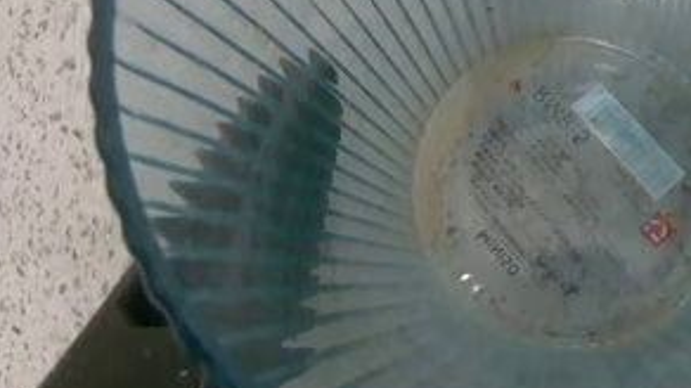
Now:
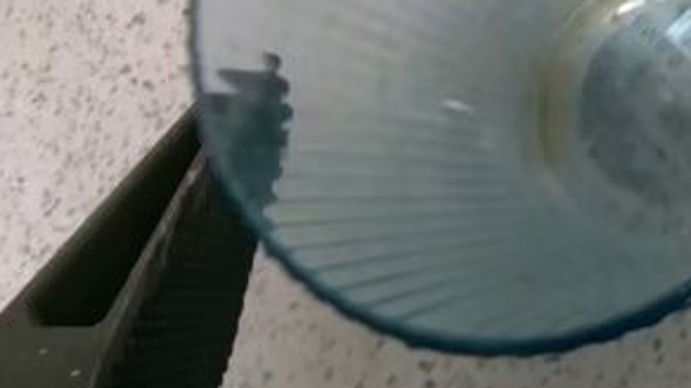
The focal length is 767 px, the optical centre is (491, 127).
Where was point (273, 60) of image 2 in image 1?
moved
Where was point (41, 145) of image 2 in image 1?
out of view
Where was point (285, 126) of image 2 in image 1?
moved
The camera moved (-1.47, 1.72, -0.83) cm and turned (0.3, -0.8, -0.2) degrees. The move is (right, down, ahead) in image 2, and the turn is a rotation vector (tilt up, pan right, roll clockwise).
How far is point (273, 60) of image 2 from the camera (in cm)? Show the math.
In image 1: it moved, so can't triangulate
Depth by eye ≈ 11.6 cm
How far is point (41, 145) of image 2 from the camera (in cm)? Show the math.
In image 1: out of view, so can't triangulate
Depth by eye ≈ 27.4 cm
